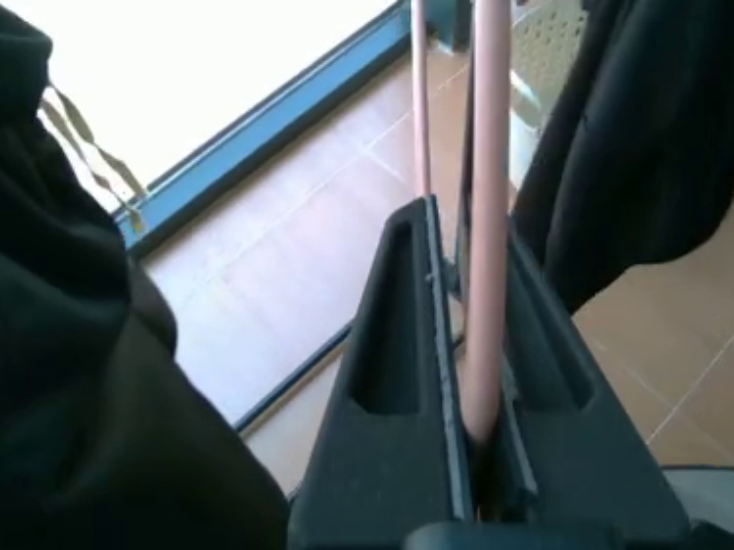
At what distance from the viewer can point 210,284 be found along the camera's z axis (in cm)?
131.0

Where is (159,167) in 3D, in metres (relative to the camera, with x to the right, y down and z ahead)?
(-0.458, -0.239, 1.430)

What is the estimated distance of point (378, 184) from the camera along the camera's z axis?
4.511 ft

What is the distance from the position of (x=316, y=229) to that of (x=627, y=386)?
68.4 cm

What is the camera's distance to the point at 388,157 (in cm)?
140.1

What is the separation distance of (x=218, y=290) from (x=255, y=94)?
0.480m

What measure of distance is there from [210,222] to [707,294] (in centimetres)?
101.8

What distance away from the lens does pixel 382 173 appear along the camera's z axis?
138.6 cm

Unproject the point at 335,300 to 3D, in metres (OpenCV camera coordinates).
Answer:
(-0.061, 0.050, 1.282)

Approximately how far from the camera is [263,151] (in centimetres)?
140.5

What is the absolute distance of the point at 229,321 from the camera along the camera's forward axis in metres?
1.278

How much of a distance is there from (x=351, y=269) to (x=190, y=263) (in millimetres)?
330

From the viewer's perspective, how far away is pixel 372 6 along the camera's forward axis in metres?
1.549

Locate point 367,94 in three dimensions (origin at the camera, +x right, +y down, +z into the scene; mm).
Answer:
(1, -416, 1463)

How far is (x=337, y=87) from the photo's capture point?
1.449 metres

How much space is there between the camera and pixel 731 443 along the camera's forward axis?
3.659ft
